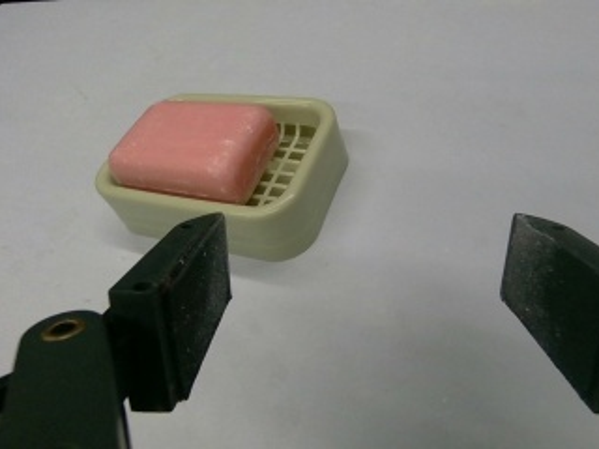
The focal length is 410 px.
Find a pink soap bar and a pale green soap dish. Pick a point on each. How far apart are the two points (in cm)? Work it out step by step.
Pink soap bar: at (193, 152), depth ≈ 19.3 cm
Pale green soap dish: at (274, 225), depth ≈ 18.2 cm
Difference across the image ≈ 5.3 cm
Depth difference = 19.3 - 18.2 = 1.1 cm
Straight-line distance = √(difference across the image² + depth difference²) = √(5.3² + 1.1²) = 5.4 cm
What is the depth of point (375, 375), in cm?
15.9
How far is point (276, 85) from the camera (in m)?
0.295
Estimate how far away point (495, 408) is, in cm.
14.4
